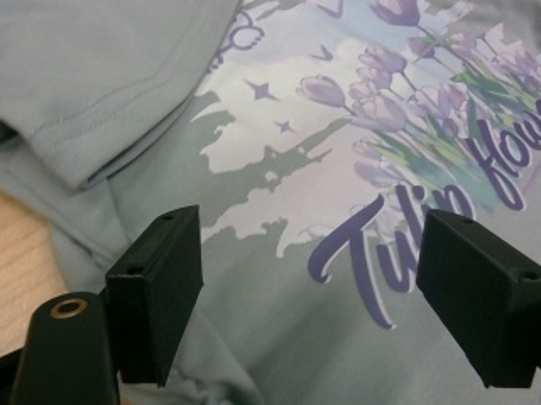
Q1. Distance between point (193,145) and point (475,225) please
Answer in inches. Number only.
A1. 4.0

Q2. Please report the distance between the lens and point (475,225). Answer in inches. Number only.
A2. 3.4

Q3. Point (142,176) or point (508,129): which one is farther away from the camera?
A3. point (508,129)

Q4. nearer the camera? point (440,377) or point (193,145)
A4. point (440,377)

Q5. Checking: how far is point (462,36) from my camera right now (inches)? Number only.
A5. 8.5

